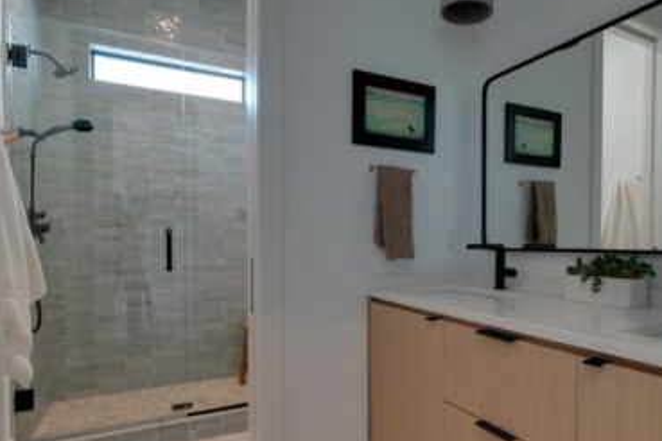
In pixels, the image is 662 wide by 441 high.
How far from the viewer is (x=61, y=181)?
10.1 ft

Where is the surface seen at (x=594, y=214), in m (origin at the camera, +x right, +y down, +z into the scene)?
(0.97, -0.02, 1.41)

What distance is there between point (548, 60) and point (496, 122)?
0.33 meters

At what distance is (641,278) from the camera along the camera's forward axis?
1.16 metres

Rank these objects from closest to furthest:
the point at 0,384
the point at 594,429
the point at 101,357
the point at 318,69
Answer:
the point at 594,429, the point at 0,384, the point at 318,69, the point at 101,357

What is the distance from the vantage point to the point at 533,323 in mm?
947

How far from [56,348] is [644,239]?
3.28 meters

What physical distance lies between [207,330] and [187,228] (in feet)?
2.51

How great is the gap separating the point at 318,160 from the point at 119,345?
2251 millimetres

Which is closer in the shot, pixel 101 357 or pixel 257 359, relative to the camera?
pixel 257 359

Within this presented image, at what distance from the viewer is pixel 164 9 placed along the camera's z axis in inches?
130

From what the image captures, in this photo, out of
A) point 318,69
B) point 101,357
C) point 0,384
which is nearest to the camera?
point 0,384

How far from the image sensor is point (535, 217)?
1661mm

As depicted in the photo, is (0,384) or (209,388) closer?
(0,384)

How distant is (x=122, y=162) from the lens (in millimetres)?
3225

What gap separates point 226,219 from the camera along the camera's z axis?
3412 mm

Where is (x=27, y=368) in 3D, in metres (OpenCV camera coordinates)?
(-0.96, 0.50, 1.57)

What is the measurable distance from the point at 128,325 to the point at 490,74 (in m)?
2.82

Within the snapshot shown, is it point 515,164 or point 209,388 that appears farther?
point 209,388

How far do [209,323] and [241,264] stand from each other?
492 millimetres

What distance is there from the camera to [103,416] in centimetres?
268

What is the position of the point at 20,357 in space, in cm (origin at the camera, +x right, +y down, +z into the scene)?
(-99, 47, 158)

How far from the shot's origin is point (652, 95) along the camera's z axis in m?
1.26
